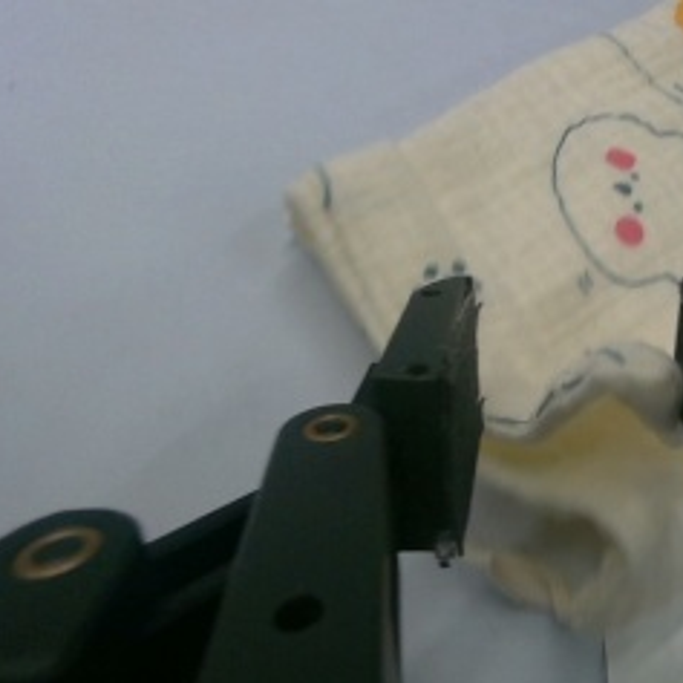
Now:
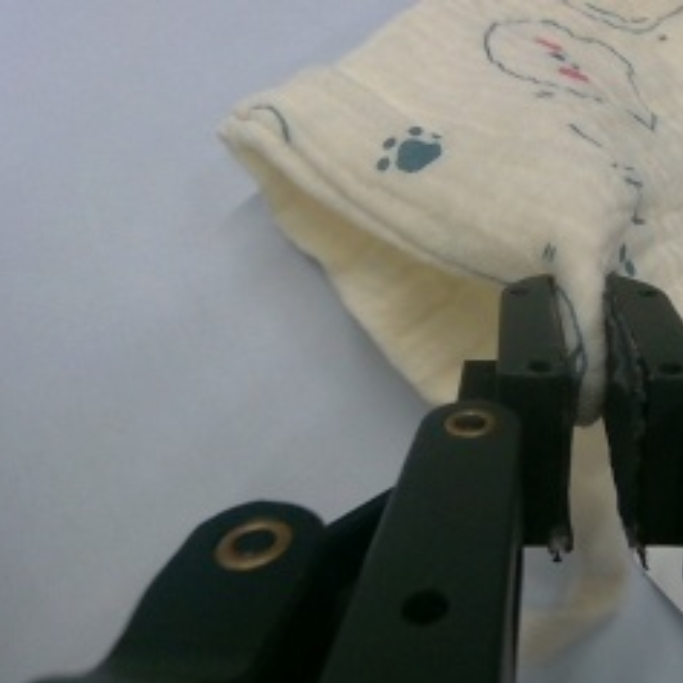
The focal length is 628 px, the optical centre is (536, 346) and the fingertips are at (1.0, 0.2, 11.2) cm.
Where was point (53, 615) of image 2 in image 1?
out of view
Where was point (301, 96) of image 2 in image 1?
[355, 169]
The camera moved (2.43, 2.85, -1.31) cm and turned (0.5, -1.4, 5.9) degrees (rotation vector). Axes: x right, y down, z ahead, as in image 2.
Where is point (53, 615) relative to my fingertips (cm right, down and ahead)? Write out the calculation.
In image 1: out of view, so can't triangulate
Estimated depth ≈ 12.4 cm
Right of the camera ≈ -9.7 cm
Down from the camera ≈ 5.4 cm
Offset = (right, down, depth) − fingertips = (-9.7, 5.4, 12.4) − (1.0, 0.2, 11.2) = (-10.7, 5.2, 1.2) cm
Between the fingers? no
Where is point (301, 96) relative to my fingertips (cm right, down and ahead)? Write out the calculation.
In image 1: (355, 169)
Lens distortion: small
Corrected for the turn = (355, 169) rotated by (-0.5, 1.4, -5.9) degrees = (355, 195)
Disparity in y = 195 − 96 = 99 px
Pixels from centre = 195 − 346 = -151 px
Depth = (focal length × move down − pixels from centre × move ahead) ÷ disparity = (628 × 2.85 − (-151) × (-1.31)) ÷ 99 = (1789.8 − 197.81) ÷ 99 = 1591.99 ÷ 99 = 16.1 cm
Right of the camera = (x − centre x) × depth ÷ focal length = (301 − 536) × 16.1 ÷ 628 = -6.0 cm
Down from the camera = (y − centre y) × depth ÷ focal length = (96 − 346) × 16.1 ÷ 628 = -6.4 cm
Offset = (right, down, depth) − fingertips = (-6.0, -6.4, 16.1) − (1.0, 0.2, 11.2) = (-7.0, -6.6, 4.9) cm
Between the fingers? no
